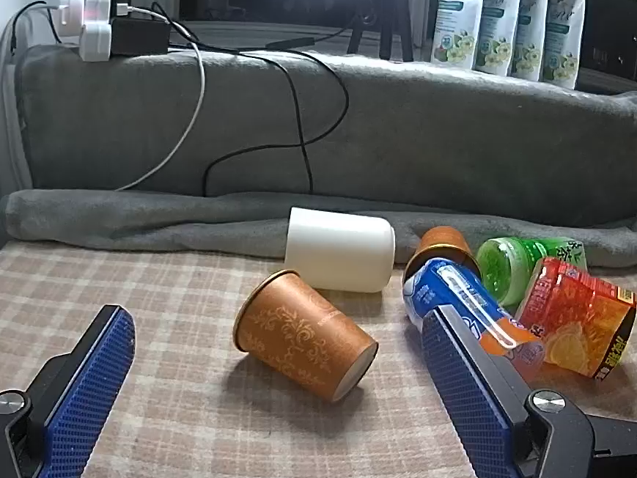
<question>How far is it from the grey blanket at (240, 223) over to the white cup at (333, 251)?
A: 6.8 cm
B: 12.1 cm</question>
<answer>B</answer>
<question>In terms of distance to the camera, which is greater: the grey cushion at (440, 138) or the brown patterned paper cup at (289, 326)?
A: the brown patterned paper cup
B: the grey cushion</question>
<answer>B</answer>
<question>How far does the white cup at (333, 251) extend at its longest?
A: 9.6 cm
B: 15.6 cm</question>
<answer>A</answer>
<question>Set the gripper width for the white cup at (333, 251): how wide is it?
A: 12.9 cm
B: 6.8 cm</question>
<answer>B</answer>
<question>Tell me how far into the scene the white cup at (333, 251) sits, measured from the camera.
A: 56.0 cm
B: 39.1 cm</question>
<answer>B</answer>
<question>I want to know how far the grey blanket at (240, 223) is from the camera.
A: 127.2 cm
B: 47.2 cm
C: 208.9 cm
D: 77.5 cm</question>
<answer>B</answer>
